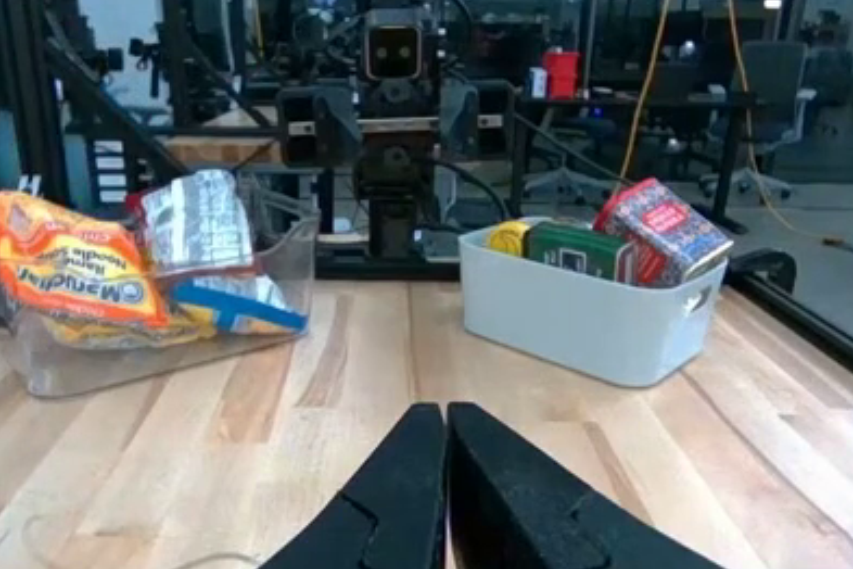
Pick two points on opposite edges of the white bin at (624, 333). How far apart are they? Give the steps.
Actual size ≈ 19.7 cm
Opposite edges: (463, 292), (705, 330)
Size in the image = √((705 − 463)² + (330 − 292)²) = 245 px
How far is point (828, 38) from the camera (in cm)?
463.3
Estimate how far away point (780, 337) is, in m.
0.630
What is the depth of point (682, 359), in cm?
56.4
